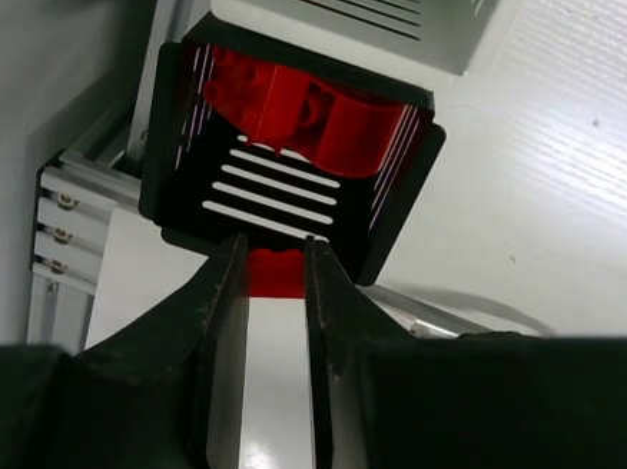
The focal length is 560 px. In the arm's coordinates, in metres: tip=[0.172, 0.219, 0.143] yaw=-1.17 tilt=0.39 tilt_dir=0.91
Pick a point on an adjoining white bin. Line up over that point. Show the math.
Adjoining white bin: at (423, 16)
Where the gripper would land: (277, 250)
Error right in the picture ~ 0.033 m
Error up in the picture ~ 0.046 m
Picture right, in the arm's axes = (cos(yaw), sin(yaw)) = (cos(-1.17), sin(-1.17)) = (0.390, -0.921)
Picture up, in the arm's axes = (-sin(yaw), cos(yaw)) = (0.921, 0.390)
Move = error right * picture right + error up * picture up = 0.033 * (0.390, -0.921) + 0.046 * (0.921, 0.390) = (0.055, -0.012) m
Goal = tip + move = (0.172, 0.219) + (0.055, -0.012) = (0.227, 0.207) m
Length of the move = sqrt(0.055**2 + (-0.012)**2) = 0.056 m
Lined up to begin with (within 0.02 m)? 0.056 >= 0.02, so no
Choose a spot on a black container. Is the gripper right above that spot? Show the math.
Black container: at (203, 176)
Where the gripper would land: (277, 250)
Error right in the picture ~ -0.045 m
Error up in the picture ~ -0.018 m (measured in the arm's xy plane; from this camera angle, the point appears above the landing spot)
Picture right, in the arm's axes = (cos(yaw), sin(yaw)) = (cos(-1.17), sin(-1.17)) = (0.390, -0.921)
Picture up, in the arm's axes = (-sin(yaw), cos(yaw)) = (0.921, 0.390)
Move = error right * picture right + error up * picture up = -0.045 * (0.390, -0.921) + (-0.018) * (0.921, 0.390) = (-0.034, 0.034) m
Goal = tip + move = (0.172, 0.219) + (-0.034, 0.034) = (0.138, 0.253) m
Length of the move = sqrt((-0.034)**2 + 0.034**2) = 0.048 m
Lined up (within 0.02 m)? 0.048 >= 0.02, so no
